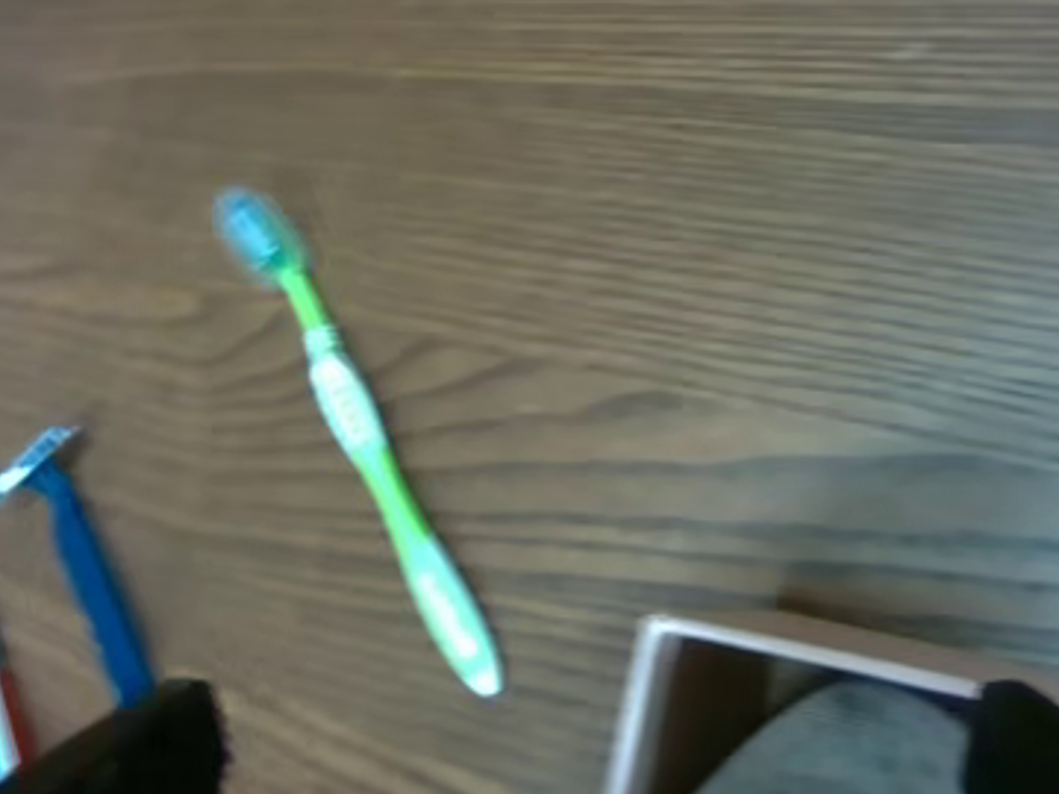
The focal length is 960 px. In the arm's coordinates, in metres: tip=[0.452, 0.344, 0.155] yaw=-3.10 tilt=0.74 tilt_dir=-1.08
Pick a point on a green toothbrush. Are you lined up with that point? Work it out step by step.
Green toothbrush: at (251, 224)
Where the gripper would land if lowered straight down: (734, 686)
Gap right in the picture ≈ -0.174 m
Gap up in the picture ≈ 0.134 m
Picture right, in the arm's axes = (cos(yaw), sin(yaw)) = (cos(-3.10), sin(-3.10)) = (-0.999, -0.042)
Picture up, in the arm's axes = (-sin(yaw), cos(yaw)) = (0.042, -0.999)
Move = gap right × picture right + gap up × picture up = -0.174 × (-0.999, -0.042) + 0.134 × (0.042, -0.999) = (0.179, -0.127) m
Goal = tip + move = (0.452, 0.344) + (0.179, -0.127) = (0.631, 0.217) m
Length of the move = √(0.179² + (-0.127)²) = 0.219 m
Lined up (within 0.02 m)? 0.219 ≥ 0.02, so no
